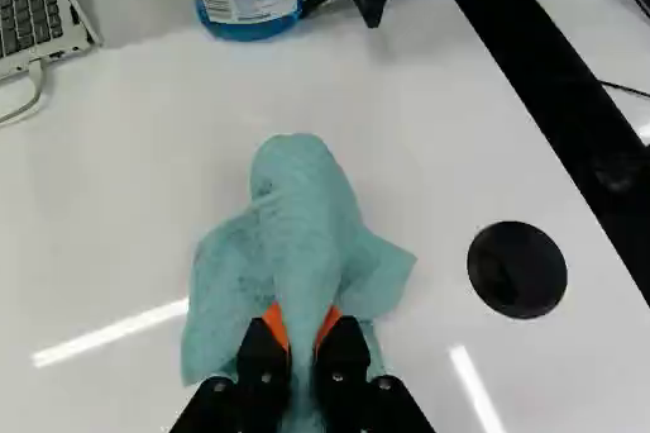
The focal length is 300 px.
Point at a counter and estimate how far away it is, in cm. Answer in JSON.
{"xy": [76, 244], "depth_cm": 27.6}
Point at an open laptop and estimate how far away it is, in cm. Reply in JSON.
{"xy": [8, 4], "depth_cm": 32.1}
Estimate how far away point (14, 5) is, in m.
0.320
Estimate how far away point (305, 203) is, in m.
0.150
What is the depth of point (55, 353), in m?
0.255
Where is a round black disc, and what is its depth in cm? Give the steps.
Position in the image: (517, 270)
Endpoints: (467, 270), (567, 270)
Span in pixels = 567 - 467 = 100 px
True span ≈ 9.0 cm
Depth = focal length · true span / span in pixels = 300 · 9.0 / 100 = 27.0 cm
